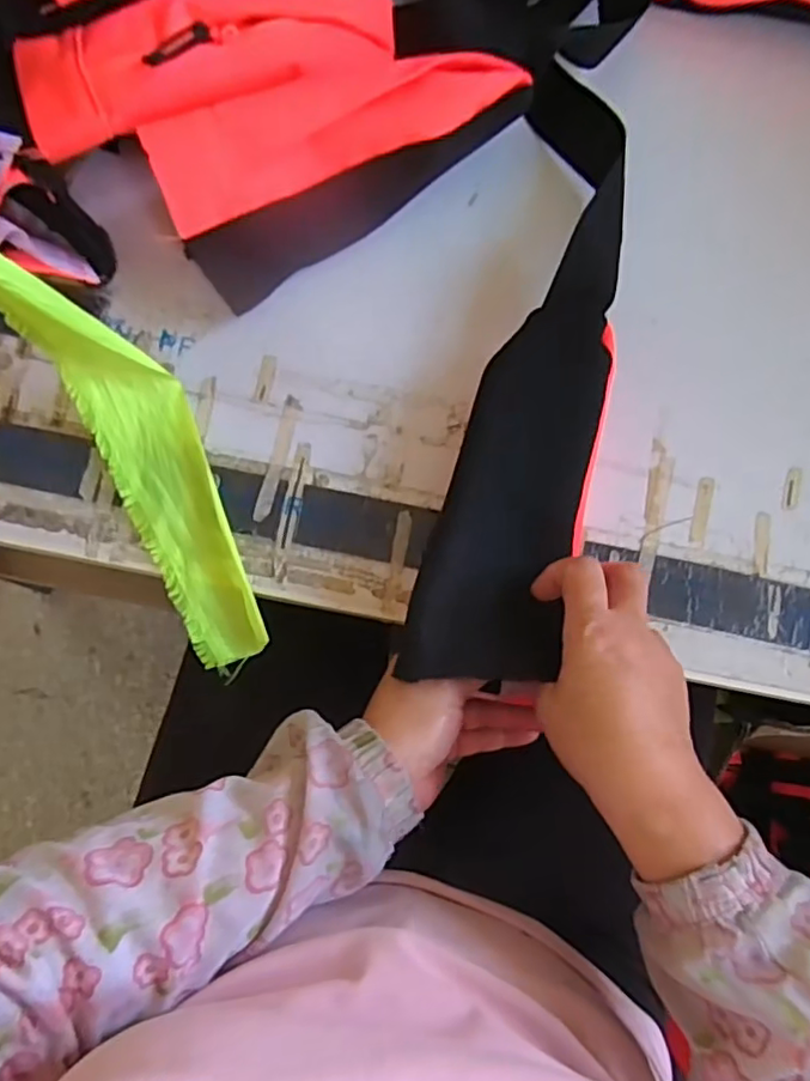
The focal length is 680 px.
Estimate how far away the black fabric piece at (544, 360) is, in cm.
40.5
